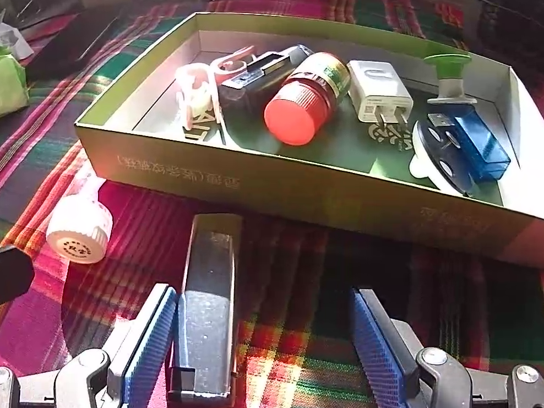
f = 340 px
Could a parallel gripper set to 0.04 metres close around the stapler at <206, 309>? yes
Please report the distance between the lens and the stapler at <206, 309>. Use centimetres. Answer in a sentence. The range from the camera to the stapler at <206, 309> is 11.0 centimetres.
